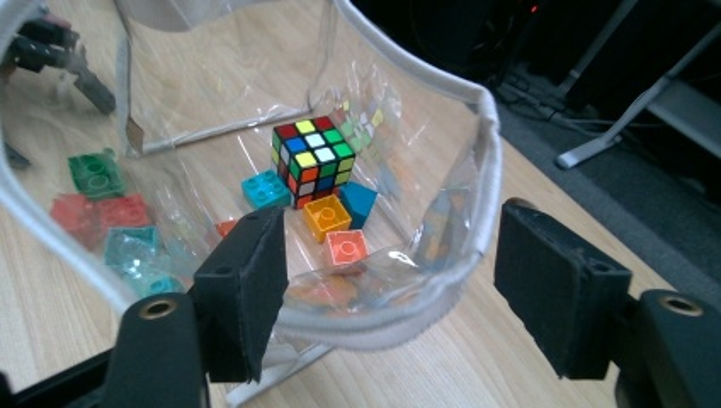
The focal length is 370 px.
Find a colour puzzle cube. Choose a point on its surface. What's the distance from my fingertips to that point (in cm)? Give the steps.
Where the fingertips would meet: pixel (389, 225), depth ~ 11.2 cm
Colour puzzle cube: pixel (313, 157), depth ~ 31.5 cm
Ahead = object depth - fingertip depth = 31.5 - 11.2 = 20.3 cm
Right of the fingertips ~ -4.8 cm
Down from the fingertips ~ -4.6 cm
Straight-line distance = sqrt(ahead**2 + right**2 + down**2) = sqrt(20.3**2 + (-4.8)**2 + (-4.6)**2) = 21.4 cm
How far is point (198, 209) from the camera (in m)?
0.323
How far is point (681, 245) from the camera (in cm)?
151.8
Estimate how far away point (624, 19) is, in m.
1.692
